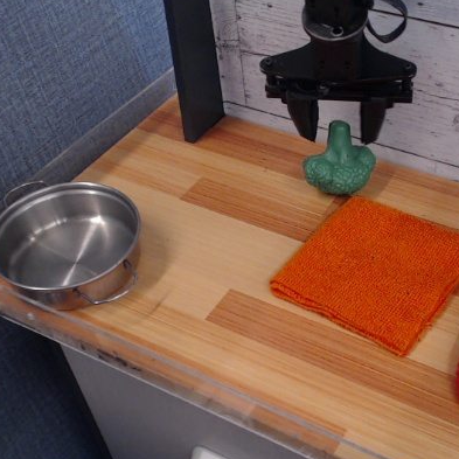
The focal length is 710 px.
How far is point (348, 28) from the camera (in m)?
0.423
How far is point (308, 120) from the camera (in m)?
0.503
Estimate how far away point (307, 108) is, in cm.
49.0
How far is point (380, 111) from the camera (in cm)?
48.7
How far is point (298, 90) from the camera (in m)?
0.483
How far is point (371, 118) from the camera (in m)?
0.494
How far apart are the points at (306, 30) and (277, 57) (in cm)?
5.4
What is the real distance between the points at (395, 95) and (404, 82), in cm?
1.2
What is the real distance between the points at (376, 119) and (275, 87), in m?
0.074
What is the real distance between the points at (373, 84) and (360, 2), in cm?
7.5
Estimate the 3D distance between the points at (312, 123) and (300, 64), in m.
0.052
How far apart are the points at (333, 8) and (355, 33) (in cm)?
2.1
